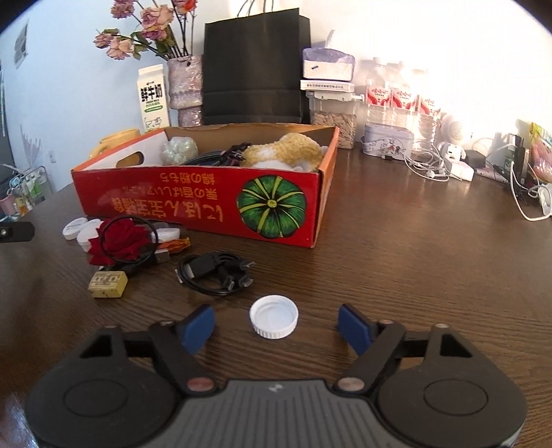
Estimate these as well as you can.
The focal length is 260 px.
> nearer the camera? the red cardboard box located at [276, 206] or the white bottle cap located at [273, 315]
the white bottle cap
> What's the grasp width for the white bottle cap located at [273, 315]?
3.0cm
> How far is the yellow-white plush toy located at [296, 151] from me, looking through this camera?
28.0cm
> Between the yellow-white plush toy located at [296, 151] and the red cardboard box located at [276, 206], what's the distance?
10.9cm
